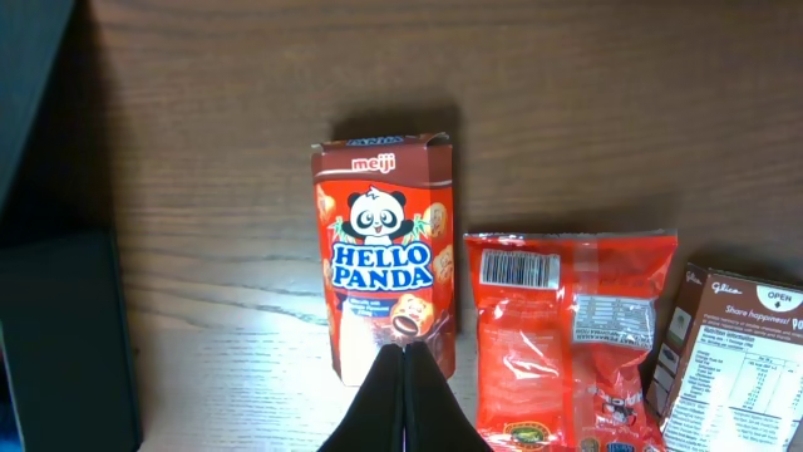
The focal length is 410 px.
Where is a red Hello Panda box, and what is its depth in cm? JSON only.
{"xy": [383, 251], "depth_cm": 22.6}
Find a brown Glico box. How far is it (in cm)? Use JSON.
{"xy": [740, 339], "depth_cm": 22.4}
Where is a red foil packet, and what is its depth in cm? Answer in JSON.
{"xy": [571, 333], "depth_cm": 22.7}
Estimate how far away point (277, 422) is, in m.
0.304
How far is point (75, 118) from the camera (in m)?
0.282
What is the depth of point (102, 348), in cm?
27.2
